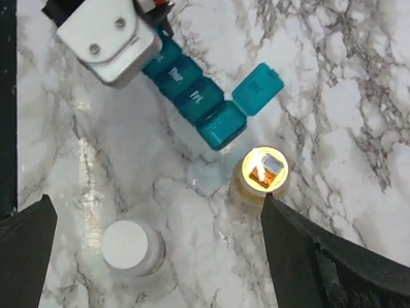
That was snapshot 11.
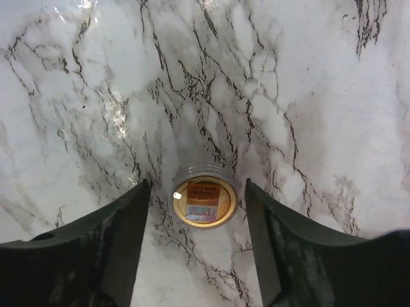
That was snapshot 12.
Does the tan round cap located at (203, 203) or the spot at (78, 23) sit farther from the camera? the tan round cap located at (203, 203)
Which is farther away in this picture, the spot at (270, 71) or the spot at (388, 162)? the spot at (388, 162)
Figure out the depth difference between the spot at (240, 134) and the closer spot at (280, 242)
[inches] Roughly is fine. 3 in
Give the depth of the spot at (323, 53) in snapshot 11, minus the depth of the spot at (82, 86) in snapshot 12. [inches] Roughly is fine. 13 in
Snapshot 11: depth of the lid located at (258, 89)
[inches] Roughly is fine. 14 in
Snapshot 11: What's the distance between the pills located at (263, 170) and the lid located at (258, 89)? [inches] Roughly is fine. 3 in
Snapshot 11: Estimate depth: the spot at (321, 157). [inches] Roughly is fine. 17 in
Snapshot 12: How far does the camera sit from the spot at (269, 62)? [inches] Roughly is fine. 5 in
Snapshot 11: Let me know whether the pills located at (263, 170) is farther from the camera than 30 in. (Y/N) N
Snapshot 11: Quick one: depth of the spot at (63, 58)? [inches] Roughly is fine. 18 in
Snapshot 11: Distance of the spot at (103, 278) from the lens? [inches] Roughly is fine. 15 in
